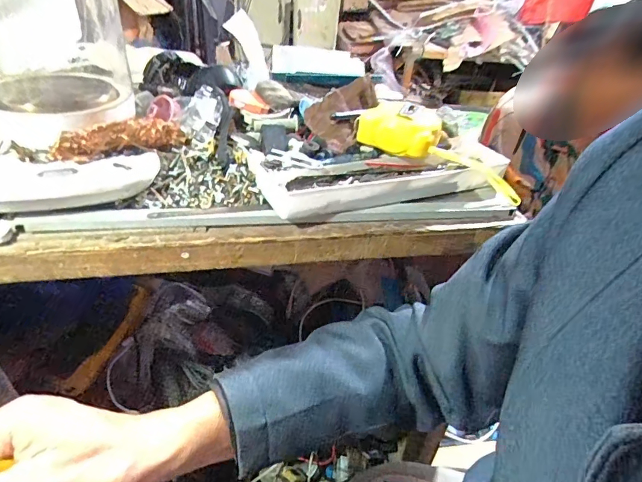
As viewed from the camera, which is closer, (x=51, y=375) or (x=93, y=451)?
(x=93, y=451)

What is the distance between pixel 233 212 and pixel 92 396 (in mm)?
429

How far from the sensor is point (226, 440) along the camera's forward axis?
0.316 meters

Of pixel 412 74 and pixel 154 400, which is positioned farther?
pixel 412 74

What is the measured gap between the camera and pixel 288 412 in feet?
1.095

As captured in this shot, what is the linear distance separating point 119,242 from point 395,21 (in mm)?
2243

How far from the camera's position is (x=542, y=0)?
2.115 m

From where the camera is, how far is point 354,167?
0.445m

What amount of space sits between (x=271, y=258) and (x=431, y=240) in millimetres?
157

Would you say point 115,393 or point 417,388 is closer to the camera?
point 417,388

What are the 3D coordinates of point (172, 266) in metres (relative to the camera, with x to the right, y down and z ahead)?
(-0.132, 0.022, 0.393)

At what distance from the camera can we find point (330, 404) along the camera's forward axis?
0.350 metres

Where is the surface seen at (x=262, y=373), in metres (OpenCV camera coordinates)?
(-0.046, 0.103, 0.342)

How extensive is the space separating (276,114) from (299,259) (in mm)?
175

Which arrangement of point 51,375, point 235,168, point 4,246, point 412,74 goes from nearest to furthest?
point 4,246
point 235,168
point 51,375
point 412,74

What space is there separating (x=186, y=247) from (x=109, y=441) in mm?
161

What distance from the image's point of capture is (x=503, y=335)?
286 millimetres

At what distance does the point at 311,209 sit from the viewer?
0.400 m

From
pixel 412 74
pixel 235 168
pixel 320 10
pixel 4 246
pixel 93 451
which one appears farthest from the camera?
pixel 320 10

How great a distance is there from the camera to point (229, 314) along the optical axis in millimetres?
728

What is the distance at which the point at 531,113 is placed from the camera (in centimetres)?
102.4

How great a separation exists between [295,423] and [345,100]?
0.340 m

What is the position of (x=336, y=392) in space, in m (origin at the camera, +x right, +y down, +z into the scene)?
(0.013, 0.121, 0.351)
